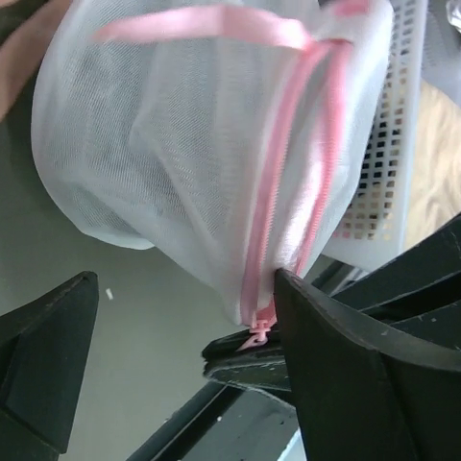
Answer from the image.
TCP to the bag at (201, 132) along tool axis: 4 cm
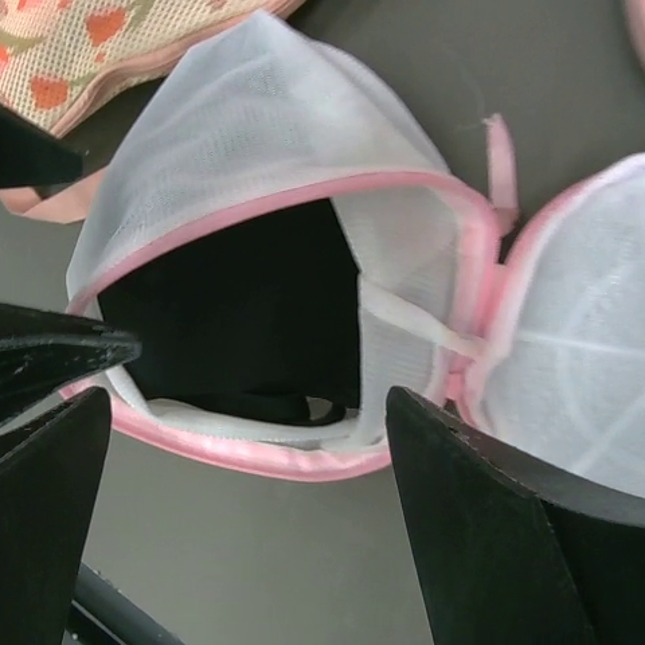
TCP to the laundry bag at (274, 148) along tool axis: 8 cm
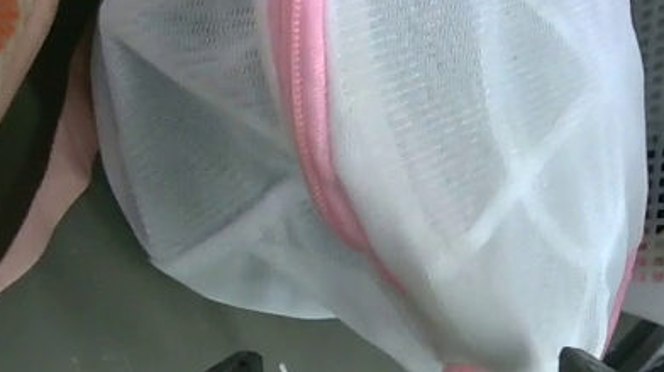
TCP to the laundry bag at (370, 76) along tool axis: 2 cm
